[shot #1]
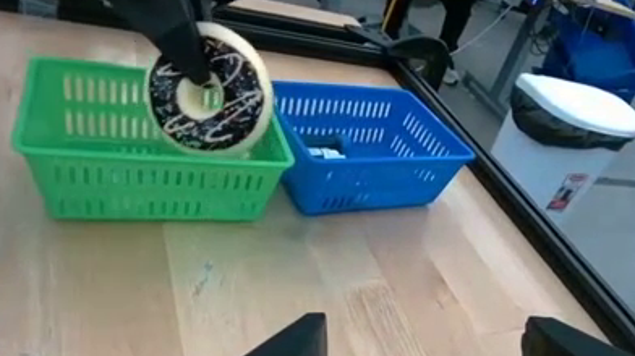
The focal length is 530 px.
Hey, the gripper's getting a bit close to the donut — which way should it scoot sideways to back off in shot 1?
right
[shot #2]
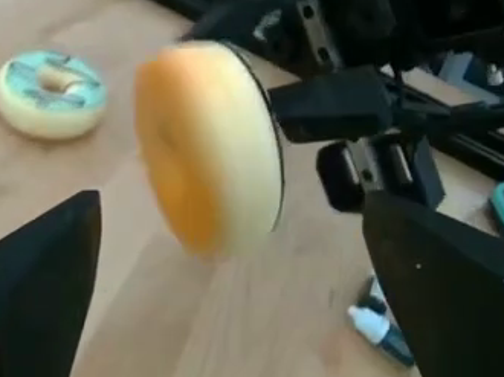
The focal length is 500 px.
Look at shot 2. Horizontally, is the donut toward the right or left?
left
